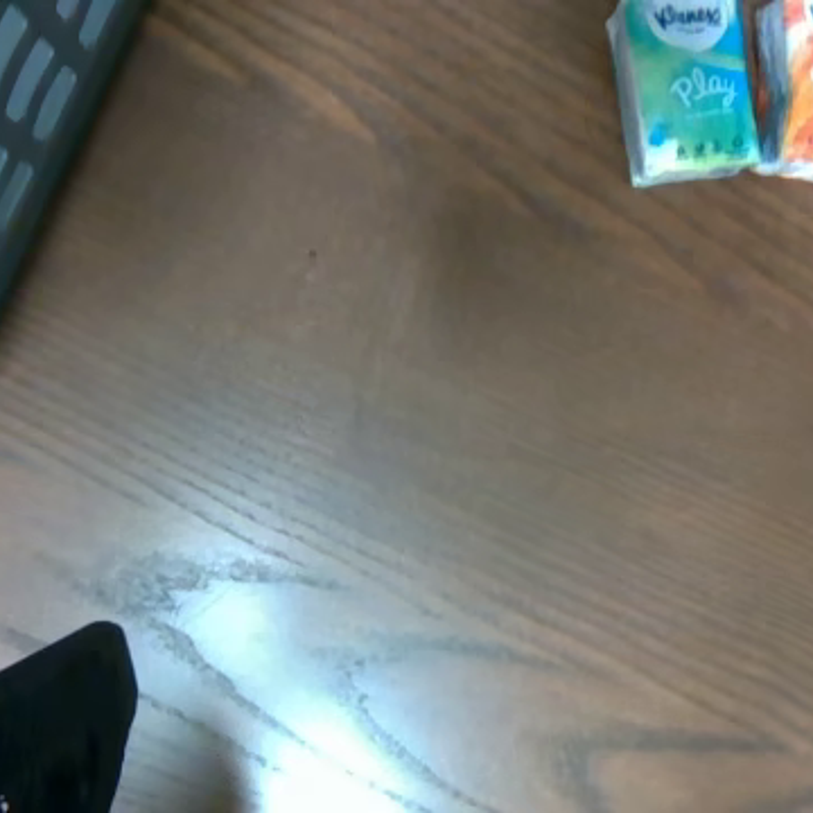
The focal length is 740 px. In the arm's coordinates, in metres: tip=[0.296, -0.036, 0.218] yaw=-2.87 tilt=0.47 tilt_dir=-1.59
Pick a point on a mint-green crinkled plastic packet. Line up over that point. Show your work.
Mint-green crinkled plastic packet: at (685, 91)
Going straight down, the gripper lands at: (403, 479)
Gap right in the picture ~ 0.111 m
Gap up in the picture ~ 0.163 m
Picture right, in the arm's axes = (cos(yaw), sin(yaw)) = (cos(-2.87), sin(-2.87)) = (-0.963, -0.268)
Picture up, in the arm's axes = (-sin(yaw), cos(yaw)) = (0.268, -0.963)
Move = gap right * picture right + gap up * picture up = 0.111 * (-0.963, -0.268) + 0.163 * (0.268, -0.963) = (-0.063, -0.187) m
Goal = tip + move = (0.296, -0.036) + (-0.063, -0.187) = (0.233, -0.223) m
Length of the move = sqrt((-0.063)**2 + (-0.187)**2) = 0.197 m
Lined up before moving (within 0.02 m)? 0.197 >= 0.02, so no
